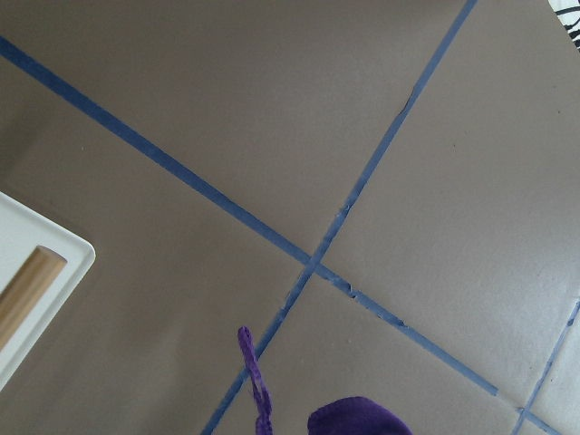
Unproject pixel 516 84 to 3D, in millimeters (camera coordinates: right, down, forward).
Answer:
(253, -152, 471)

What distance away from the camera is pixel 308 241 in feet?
1.235

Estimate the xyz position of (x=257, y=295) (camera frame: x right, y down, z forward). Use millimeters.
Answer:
(-28, 65, 361)

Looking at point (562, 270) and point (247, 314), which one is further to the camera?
point (562, 270)

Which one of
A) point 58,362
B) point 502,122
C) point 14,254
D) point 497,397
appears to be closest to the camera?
point 14,254

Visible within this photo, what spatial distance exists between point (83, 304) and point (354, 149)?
0.256 metres

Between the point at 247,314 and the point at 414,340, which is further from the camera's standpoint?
the point at 414,340

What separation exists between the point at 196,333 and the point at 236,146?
6.05 inches

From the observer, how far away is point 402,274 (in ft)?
1.413

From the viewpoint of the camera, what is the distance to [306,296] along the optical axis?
382mm

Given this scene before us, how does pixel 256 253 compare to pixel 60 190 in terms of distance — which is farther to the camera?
pixel 256 253

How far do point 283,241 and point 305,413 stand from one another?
6.63 inches

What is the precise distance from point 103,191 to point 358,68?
239mm

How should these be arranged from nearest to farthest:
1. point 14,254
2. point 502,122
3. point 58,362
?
point 14,254, point 58,362, point 502,122

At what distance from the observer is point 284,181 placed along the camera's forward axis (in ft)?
1.177

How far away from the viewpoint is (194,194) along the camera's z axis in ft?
1.071

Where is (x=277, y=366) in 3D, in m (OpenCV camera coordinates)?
(-0.011, 0.131, 0.378)

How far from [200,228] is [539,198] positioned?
418 millimetres

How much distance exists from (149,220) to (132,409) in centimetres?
14.7

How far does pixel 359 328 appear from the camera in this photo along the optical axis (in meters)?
0.414

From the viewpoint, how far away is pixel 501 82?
461 mm

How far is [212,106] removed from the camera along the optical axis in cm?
32.5

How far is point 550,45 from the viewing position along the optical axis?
490mm
